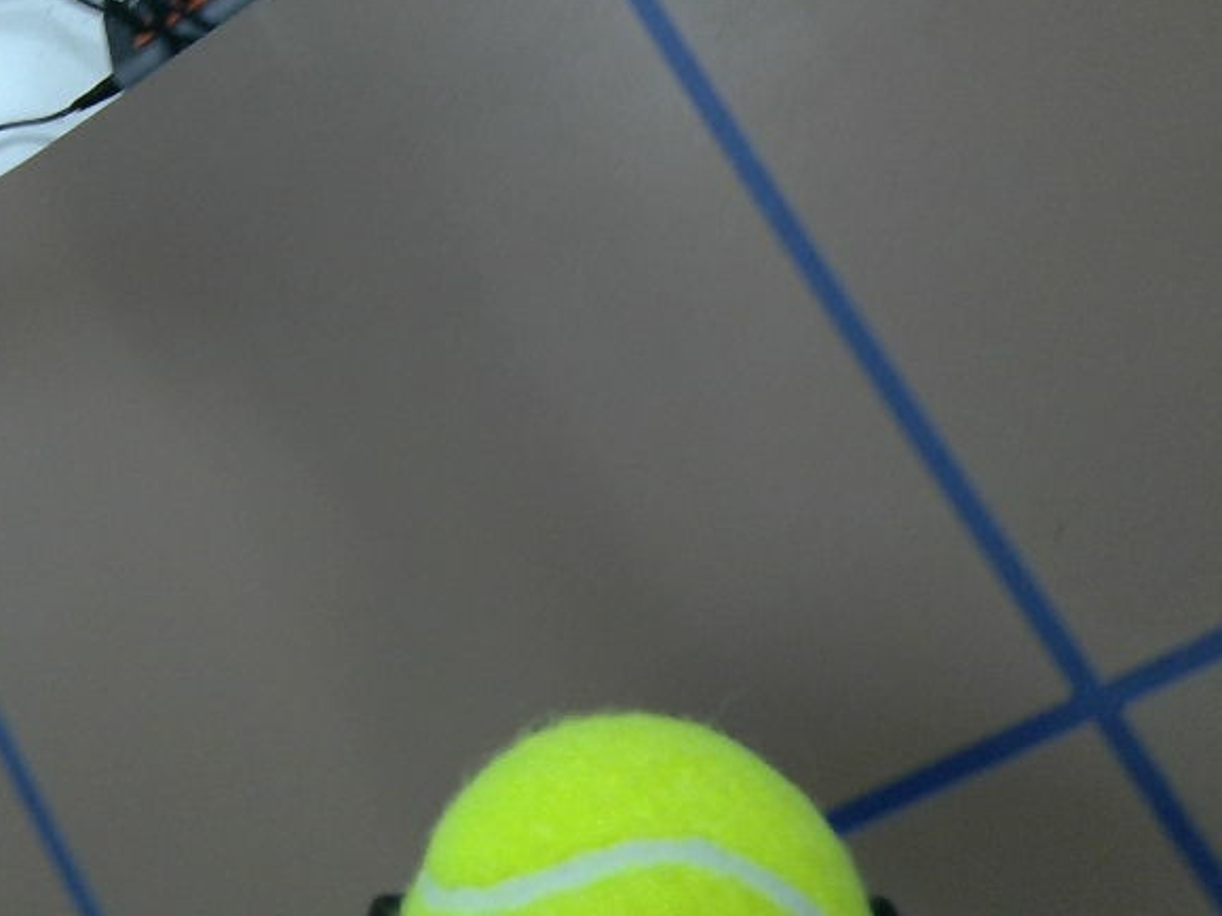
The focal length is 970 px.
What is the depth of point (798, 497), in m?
0.346
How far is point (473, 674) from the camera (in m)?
0.364
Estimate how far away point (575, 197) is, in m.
0.370
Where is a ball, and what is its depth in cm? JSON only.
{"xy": [634, 811], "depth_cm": 13.0}
